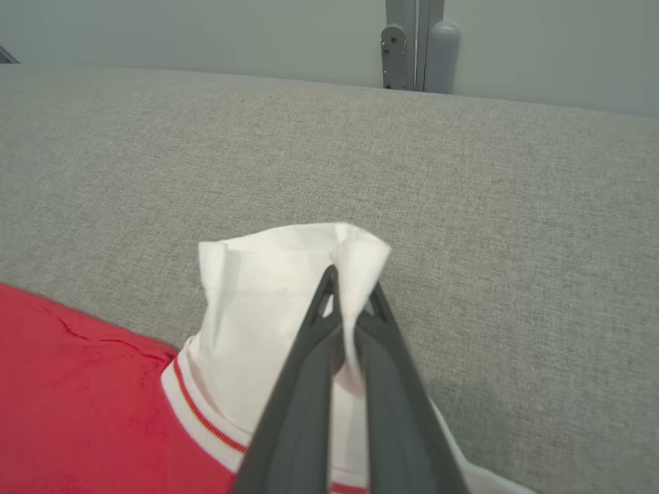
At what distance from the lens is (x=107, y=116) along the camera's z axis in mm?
256

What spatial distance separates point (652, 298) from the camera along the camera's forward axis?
14.8 cm

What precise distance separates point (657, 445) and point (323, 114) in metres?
0.24

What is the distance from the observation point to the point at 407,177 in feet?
0.64

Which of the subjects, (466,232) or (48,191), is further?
(48,191)

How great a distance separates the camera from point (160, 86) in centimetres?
26.9

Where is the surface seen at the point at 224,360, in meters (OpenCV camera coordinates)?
(-0.039, 0.042, 0.126)

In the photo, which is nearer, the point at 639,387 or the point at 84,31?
the point at 639,387

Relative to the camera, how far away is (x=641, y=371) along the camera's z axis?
137 millimetres

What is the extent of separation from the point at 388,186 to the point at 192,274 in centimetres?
11.8

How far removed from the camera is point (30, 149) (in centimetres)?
25.0

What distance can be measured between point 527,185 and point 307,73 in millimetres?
471

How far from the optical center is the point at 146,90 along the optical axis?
26.8 centimetres

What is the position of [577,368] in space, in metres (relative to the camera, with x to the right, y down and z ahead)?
(0.106, 0.052, 0.140)

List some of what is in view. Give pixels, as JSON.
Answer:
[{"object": "white sleeve", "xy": [281, 289]}]

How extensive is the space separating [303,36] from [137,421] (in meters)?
0.53

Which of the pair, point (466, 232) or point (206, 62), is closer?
point (466, 232)

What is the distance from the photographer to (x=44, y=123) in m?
0.26
